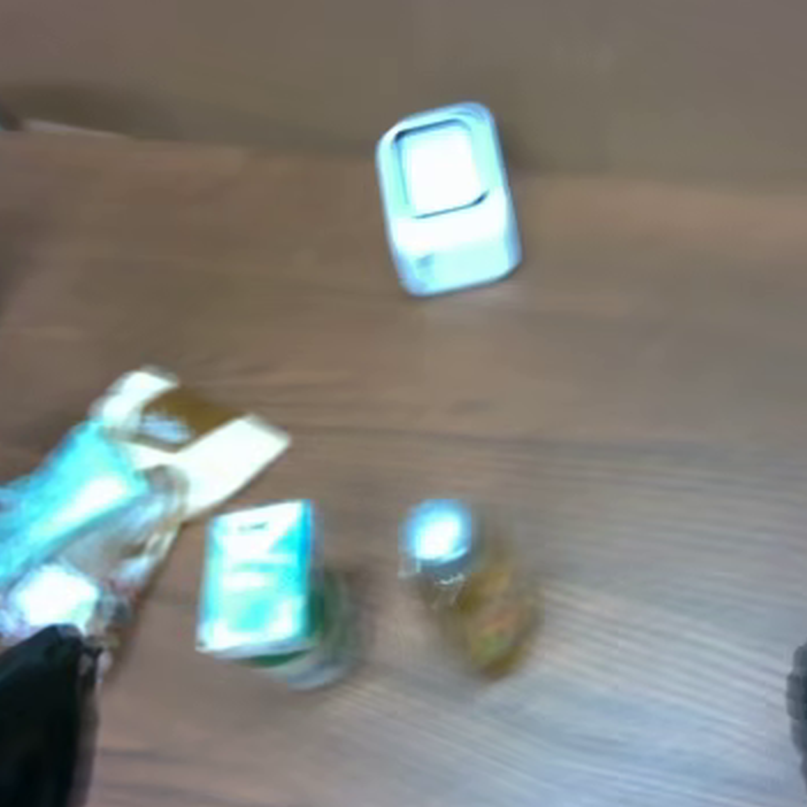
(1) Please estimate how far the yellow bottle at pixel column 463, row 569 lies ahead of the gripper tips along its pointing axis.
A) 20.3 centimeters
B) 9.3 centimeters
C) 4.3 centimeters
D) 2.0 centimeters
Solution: A)
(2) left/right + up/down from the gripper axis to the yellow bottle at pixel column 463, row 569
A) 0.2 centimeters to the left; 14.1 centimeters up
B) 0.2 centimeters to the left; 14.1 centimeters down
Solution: B)
